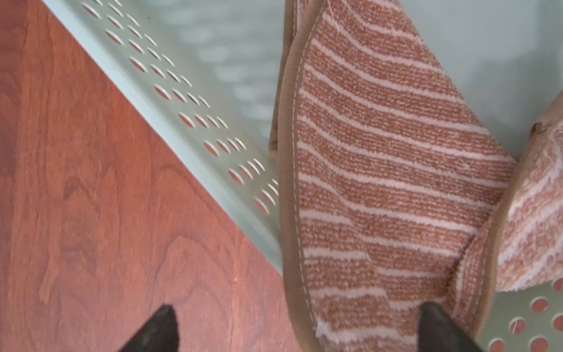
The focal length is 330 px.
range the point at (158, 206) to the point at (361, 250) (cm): 13.7
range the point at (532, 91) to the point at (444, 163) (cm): 7.8
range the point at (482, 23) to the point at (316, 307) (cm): 17.6
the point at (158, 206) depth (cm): 21.3
